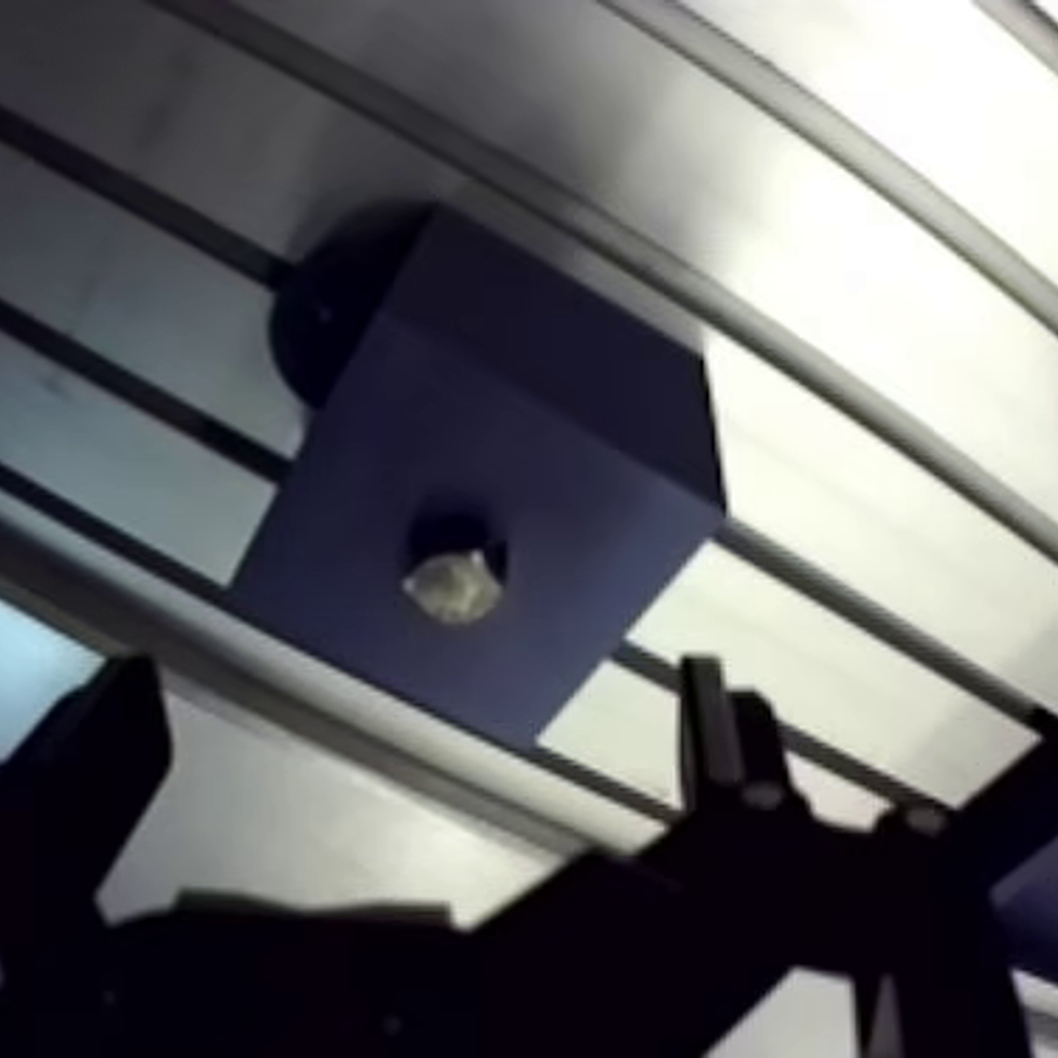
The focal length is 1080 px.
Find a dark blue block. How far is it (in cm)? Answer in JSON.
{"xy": [516, 406], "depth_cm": 19.0}
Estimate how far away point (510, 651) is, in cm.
22.0
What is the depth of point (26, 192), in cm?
23.3
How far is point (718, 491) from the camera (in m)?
0.205
